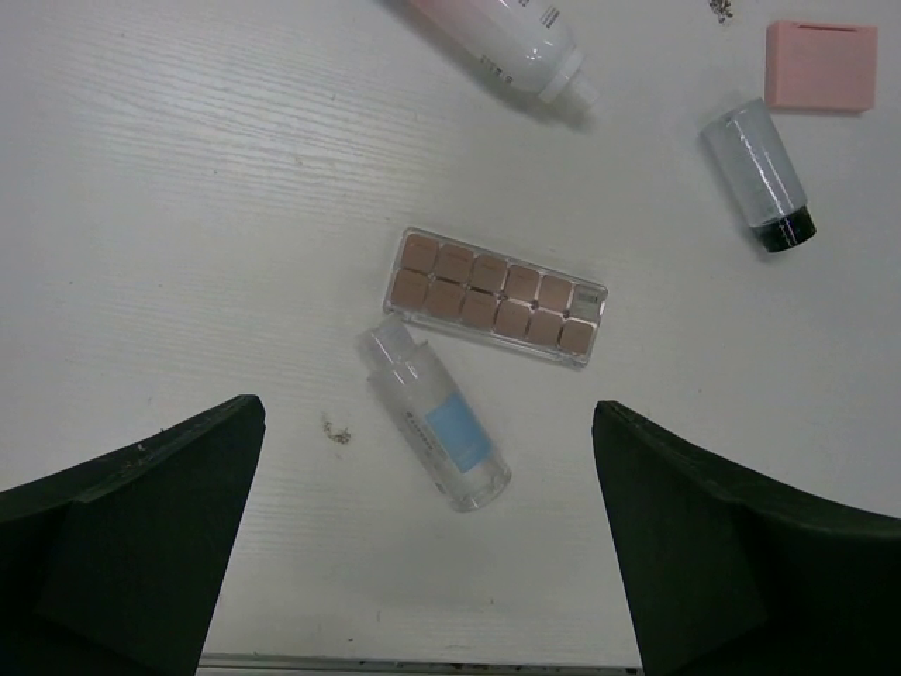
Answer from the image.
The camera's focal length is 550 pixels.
<question>If the camera image were flipped horizontally, on which side of the brown palette would the pink square appear, right or left?</question>
<answer>left</answer>
<question>In the picture, is moving to the pink square from the centre a move towards or away from the right edge?</question>
<answer>towards</answer>
